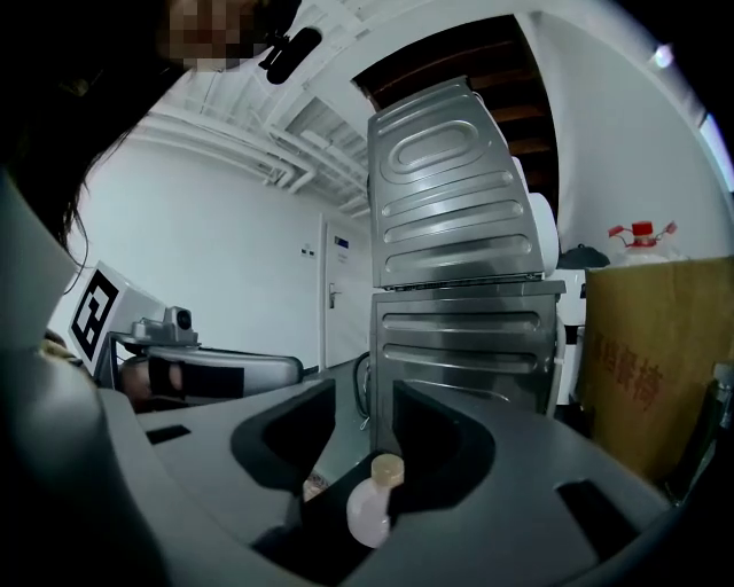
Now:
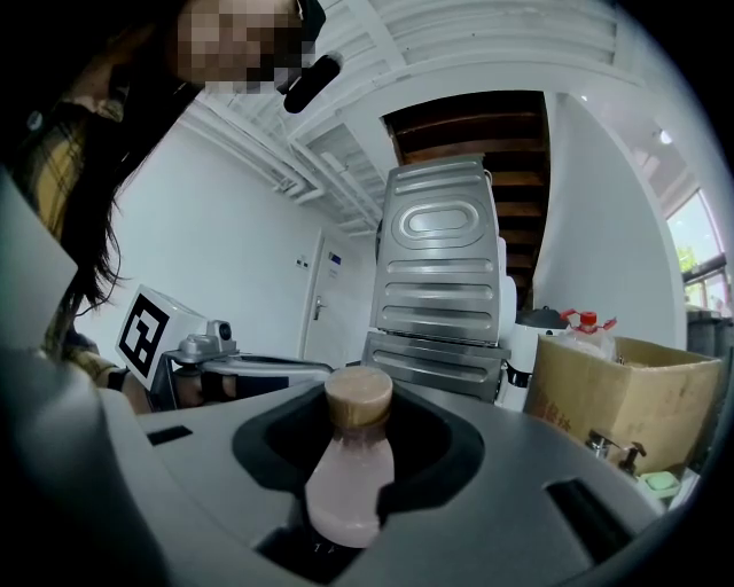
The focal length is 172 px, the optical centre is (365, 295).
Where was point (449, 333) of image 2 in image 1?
[475, 271]
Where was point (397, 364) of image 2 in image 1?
[415, 327]
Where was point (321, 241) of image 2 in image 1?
[324, 227]
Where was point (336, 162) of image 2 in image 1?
[319, 138]
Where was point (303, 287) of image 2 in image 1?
[312, 276]
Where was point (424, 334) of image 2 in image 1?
[444, 280]
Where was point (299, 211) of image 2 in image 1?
[295, 201]
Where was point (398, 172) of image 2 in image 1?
[378, 117]
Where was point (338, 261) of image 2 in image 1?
[346, 245]
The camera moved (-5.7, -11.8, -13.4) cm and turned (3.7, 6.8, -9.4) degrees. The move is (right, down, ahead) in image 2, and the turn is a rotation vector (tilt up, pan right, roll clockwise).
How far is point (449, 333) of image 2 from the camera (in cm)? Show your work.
Same point in image 1: (475, 271)
Lens distortion: too large to triangulate
Depth by eye ≈ 54.0 cm
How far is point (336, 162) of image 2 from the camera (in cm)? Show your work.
Same point in image 1: (319, 138)
Lens distortion: too large to triangulate
Depth by eye ≈ 137.9 cm
